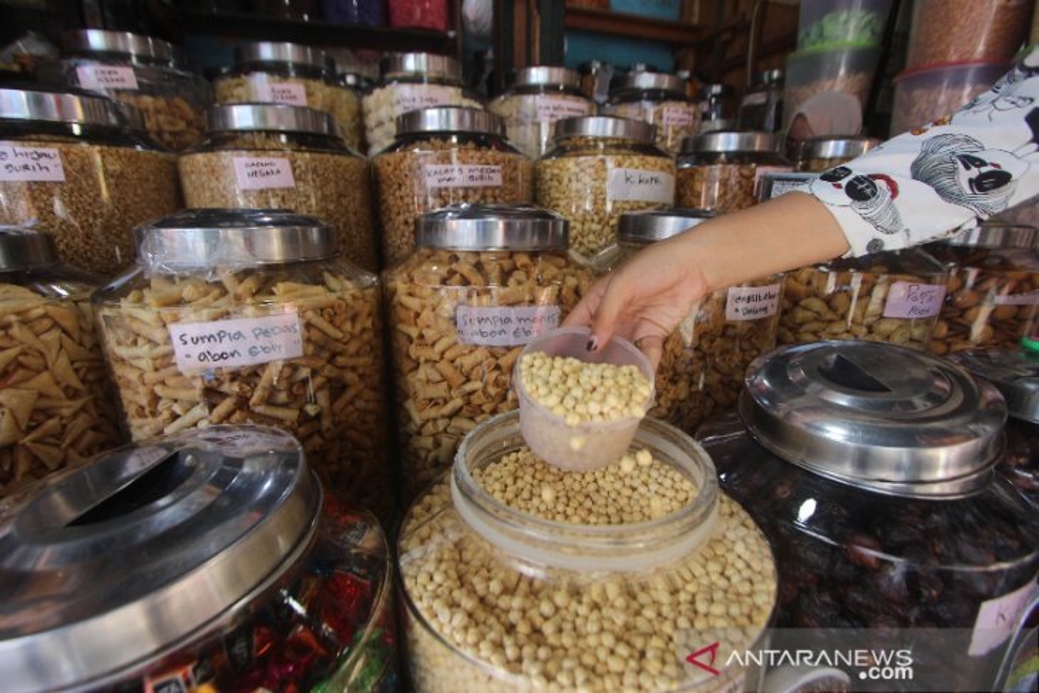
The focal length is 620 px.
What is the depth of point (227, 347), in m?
0.390
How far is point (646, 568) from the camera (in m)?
0.326
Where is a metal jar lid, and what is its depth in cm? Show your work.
Position in the image: (876, 416)
Edge pixels: (745, 390), (1001, 444)
Size in pixels = √((1001 - 745)² + (444 - 390)²) = 262 px
Physical size ≈ 15.9 cm
Depth = focal length × physical size / size in pixels = 620 × 15.9 / 262 = 37.6 cm
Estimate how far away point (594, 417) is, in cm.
35.1
